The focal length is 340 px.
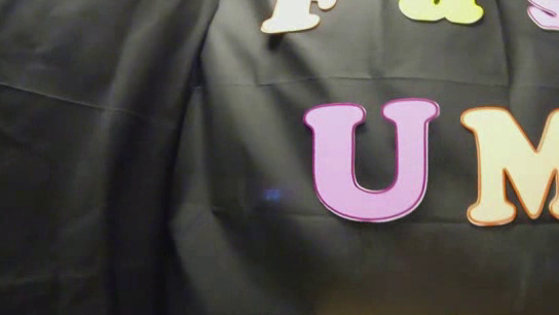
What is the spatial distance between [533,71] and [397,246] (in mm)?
596

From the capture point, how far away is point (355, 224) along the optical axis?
702mm

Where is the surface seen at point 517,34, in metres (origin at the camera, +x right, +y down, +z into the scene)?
(0.587, -0.395, 0.641)

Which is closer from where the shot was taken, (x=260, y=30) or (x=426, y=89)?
(x=426, y=89)

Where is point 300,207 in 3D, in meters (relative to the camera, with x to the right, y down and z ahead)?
(0.048, 0.133, 0.765)

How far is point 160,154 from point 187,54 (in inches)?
14.78

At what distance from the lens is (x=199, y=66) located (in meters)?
1.018

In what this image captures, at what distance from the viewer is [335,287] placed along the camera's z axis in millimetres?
707

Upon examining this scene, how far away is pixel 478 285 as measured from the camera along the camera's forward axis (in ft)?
1.839

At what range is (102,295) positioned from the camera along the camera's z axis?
0.617m

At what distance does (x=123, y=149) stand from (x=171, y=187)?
220mm

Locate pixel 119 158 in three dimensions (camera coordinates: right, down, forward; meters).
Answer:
(-0.391, -0.008, 0.733)

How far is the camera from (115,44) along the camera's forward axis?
70.4 cm

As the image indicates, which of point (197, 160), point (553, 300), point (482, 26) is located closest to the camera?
point (553, 300)

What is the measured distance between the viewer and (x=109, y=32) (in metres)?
0.679

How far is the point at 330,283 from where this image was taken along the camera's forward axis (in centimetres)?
71.3

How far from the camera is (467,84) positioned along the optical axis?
0.662 meters

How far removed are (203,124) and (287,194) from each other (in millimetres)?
363

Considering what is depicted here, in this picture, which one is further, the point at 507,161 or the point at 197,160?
the point at 197,160

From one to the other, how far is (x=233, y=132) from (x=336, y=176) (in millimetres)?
324

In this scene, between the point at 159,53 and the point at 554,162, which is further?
the point at 159,53

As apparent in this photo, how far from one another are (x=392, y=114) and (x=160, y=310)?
85.3 centimetres

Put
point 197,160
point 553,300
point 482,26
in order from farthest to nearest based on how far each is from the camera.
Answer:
1. point 197,160
2. point 482,26
3. point 553,300
